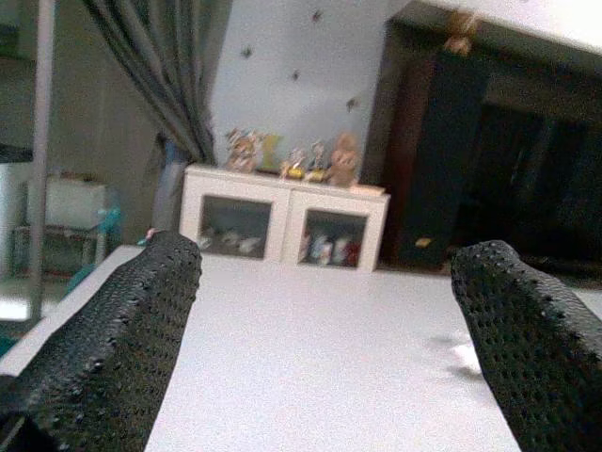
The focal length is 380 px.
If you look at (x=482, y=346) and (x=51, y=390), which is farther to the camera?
(x=482, y=346)

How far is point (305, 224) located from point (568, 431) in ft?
4.121

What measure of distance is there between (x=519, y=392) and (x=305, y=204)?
4.024 feet

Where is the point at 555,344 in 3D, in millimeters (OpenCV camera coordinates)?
(43, 22, 65)

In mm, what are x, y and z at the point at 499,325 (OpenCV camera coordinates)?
(42, 23, 81)

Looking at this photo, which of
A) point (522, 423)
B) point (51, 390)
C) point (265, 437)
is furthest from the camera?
point (265, 437)

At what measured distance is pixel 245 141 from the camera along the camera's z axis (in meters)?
1.465

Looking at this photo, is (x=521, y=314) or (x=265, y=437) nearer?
(x=521, y=314)

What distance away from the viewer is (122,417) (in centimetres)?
5.9

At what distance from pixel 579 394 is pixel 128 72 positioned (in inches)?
62.00

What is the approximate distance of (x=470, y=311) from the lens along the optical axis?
92mm

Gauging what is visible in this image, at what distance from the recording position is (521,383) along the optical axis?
74 millimetres

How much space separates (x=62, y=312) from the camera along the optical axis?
52.1 cm

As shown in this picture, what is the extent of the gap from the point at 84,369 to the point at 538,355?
0.075m

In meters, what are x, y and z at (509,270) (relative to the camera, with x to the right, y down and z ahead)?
(0.044, 0.011, 0.081)

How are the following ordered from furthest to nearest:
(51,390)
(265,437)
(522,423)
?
(265,437) → (522,423) → (51,390)

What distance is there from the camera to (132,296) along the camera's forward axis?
0.065m

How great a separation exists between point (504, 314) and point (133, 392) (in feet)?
0.238

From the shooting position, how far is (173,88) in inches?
56.25

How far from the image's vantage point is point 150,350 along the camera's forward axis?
68 millimetres

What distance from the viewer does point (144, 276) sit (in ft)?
0.234

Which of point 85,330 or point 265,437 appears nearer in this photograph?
point 85,330
